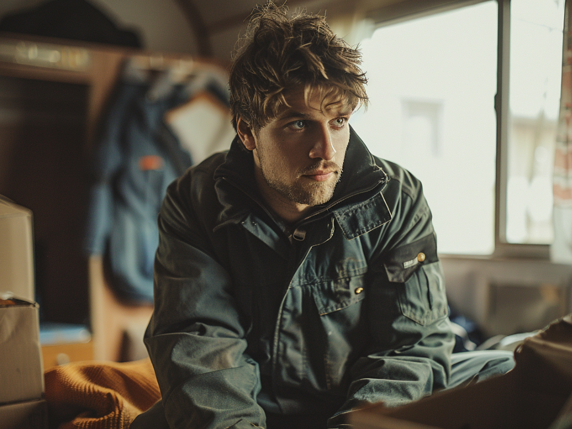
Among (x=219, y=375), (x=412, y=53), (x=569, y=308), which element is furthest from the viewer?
(x=412, y=53)

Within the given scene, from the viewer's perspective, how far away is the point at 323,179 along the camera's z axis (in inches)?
36.6

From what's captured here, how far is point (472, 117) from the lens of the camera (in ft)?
6.63

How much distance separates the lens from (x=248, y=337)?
3.30 ft

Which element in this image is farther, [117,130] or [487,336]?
[117,130]

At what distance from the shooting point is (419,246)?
38.9 inches

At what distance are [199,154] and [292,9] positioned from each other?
0.80 m

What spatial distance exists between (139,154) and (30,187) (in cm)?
50

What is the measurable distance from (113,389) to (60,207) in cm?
136

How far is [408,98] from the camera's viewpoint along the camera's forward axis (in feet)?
6.88

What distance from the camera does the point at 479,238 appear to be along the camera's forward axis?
6.71ft

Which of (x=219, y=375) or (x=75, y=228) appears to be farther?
(x=75, y=228)

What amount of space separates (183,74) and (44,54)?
597mm

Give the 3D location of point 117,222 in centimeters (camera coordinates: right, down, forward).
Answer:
(-75, 4, 219)

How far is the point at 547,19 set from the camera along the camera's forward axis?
1631mm

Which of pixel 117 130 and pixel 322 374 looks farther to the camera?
pixel 117 130

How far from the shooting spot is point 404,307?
0.95 m

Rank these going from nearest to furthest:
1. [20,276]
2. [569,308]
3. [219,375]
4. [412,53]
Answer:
[219,375]
[20,276]
[569,308]
[412,53]

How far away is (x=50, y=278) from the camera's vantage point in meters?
2.18

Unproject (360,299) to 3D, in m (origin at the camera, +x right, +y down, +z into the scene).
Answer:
(0.15, 0.17, 1.00)

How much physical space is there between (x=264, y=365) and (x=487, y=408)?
49 cm

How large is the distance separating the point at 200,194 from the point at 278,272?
9.3 inches

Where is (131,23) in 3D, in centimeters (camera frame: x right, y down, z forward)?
(-84, -104, 268)
